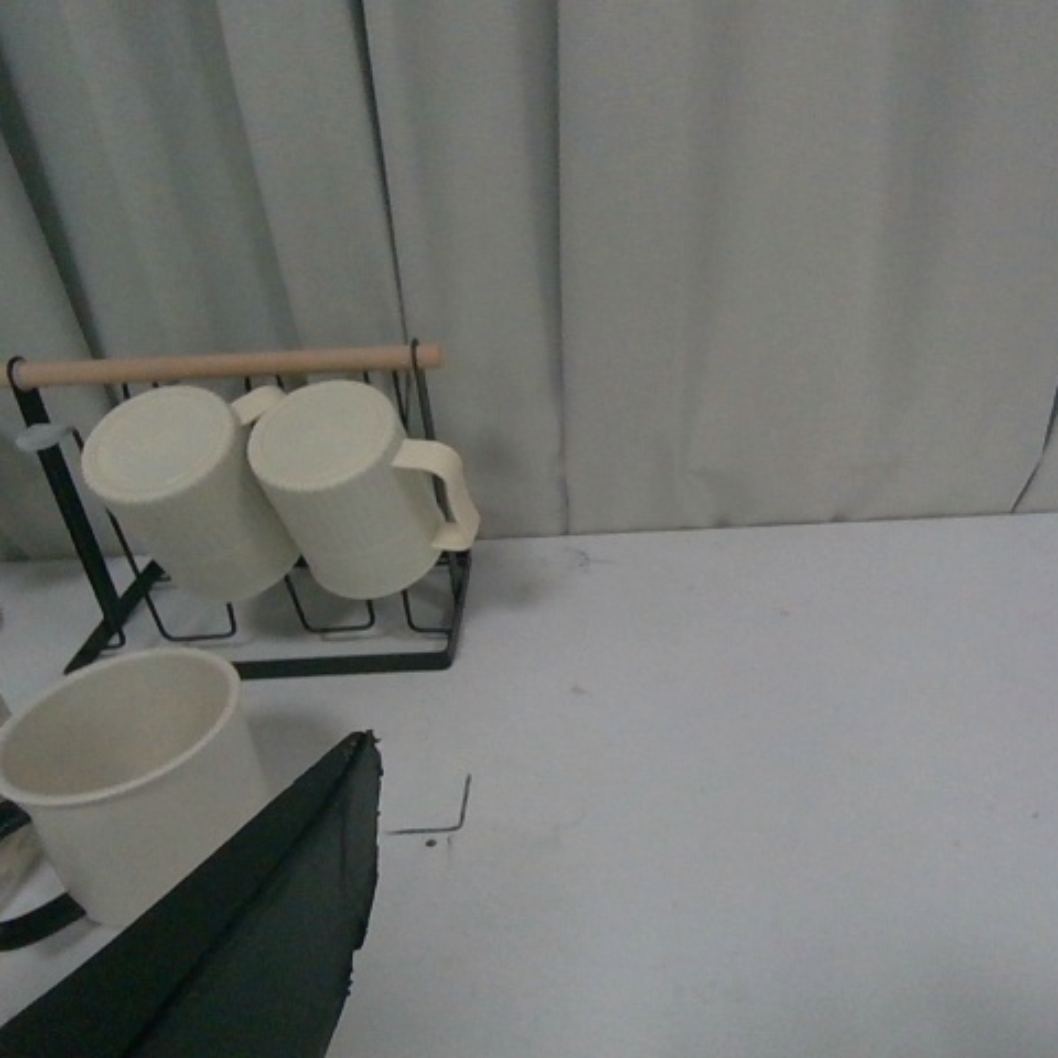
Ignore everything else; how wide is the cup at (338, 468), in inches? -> 3.4 inches wide.
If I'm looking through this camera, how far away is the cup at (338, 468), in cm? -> It's 42.2 centimetres away.
